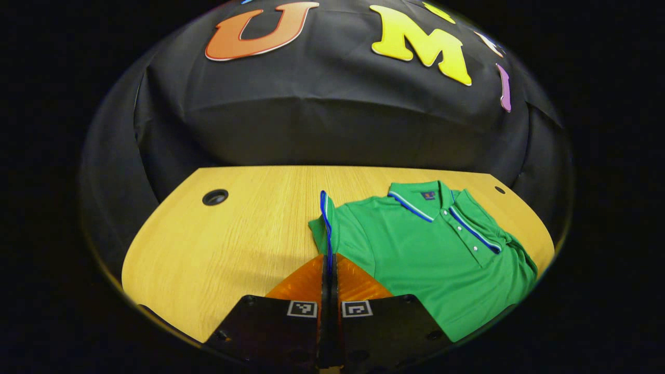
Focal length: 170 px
Q1. Camera distance of the green polo shirt at pixel x=431, y=249? A rough figure will do.
A1. 18 cm

Q2. From this vantage point, how far off is the wooden table at pixel x=234, y=239? A rough figure will do.
A2. 18 cm

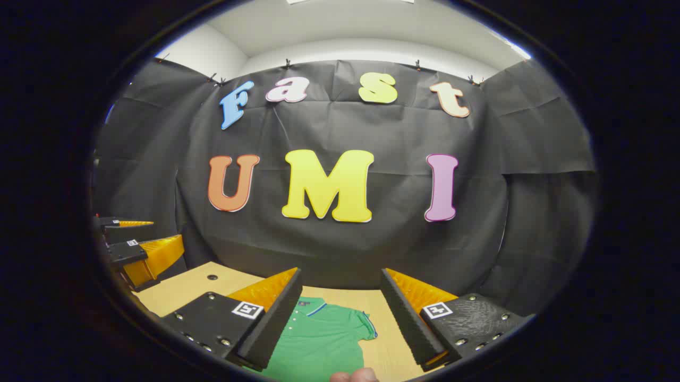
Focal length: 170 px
Q3. Camera distance of the spot at pixel x=360, y=223? A rough figure will do.
A3. 60 cm

Q4. From this vantage point, how far off is the black cloth wall at pixel x=345, y=249? A rough figure will do.
A4. 60 cm

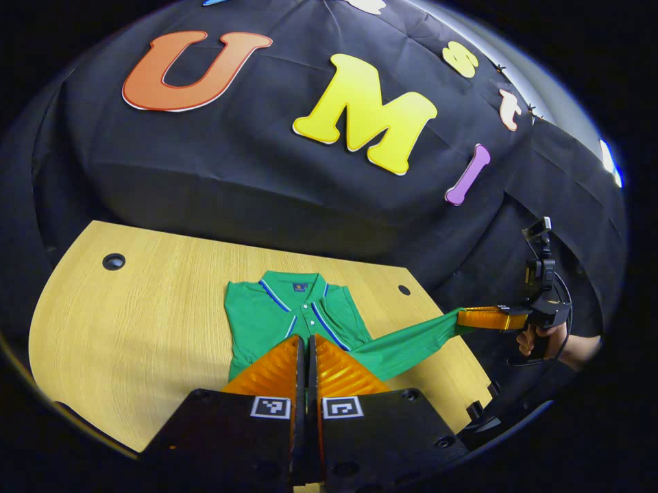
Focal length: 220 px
Q5. Camera distance of the green knit polo shirt at pixel x=297, y=322? A rough figure will do.
A5. 37 cm

Q6. From this vantage point, how far off is the spot at pixel x=340, y=89? A rough figure will do.
A6. 37 cm

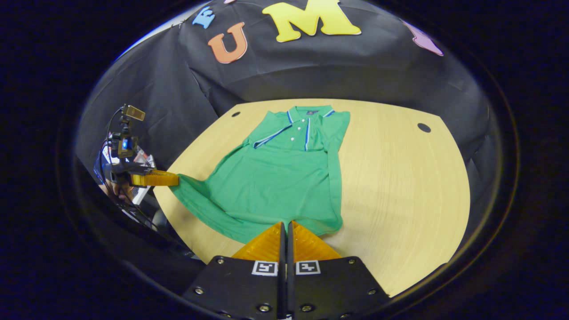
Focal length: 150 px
Q7. Camera distance of the green polo shirt at pixel x=284, y=178? A rough figure will do.
A7. 30 cm

Q8. From this vantage point, how far off is the round wooden table at pixel x=400, y=178? A rough figure will do.
A8. 21 cm

